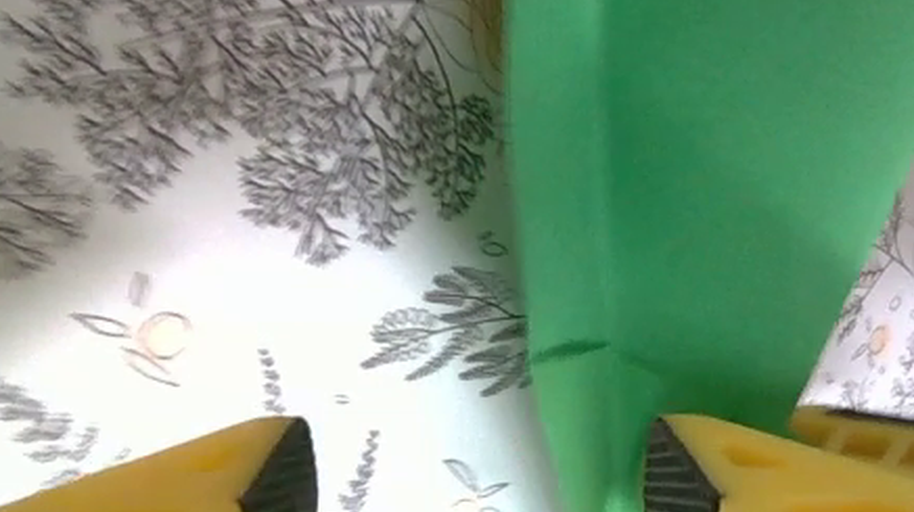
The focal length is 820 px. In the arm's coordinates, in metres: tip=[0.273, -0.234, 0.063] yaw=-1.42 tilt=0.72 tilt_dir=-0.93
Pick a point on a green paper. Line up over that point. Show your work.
Green paper: pixel (710, 113)
Going straight down, the gripper lands at: (289, 335)
Gap right in the picture ~ 0.070 m
Gap up in the picture ~ 0.034 m
Picture right, in the arm's axes = (cos(yaw), sin(yaw)) = (cos(-1.42), sin(-1.42)) = (0.150, -0.989)
Picture up, in the arm's axes = (-sin(yaw), cos(yaw)) = (0.989, 0.150)
Move = gap right * picture right + gap up * picture up = 0.070 * (0.150, -0.989) + 0.034 * (0.989, 0.150) = (0.044, -0.064) m
Goal = tip + move = (0.273, -0.234) + (0.044, -0.064) = (0.317, -0.298) m
Distance to move = sqrt(0.044**2 + (-0.064)**2) = 0.078 m
Lined up already (within 0.02 m)? 0.078 >= 0.02, so no
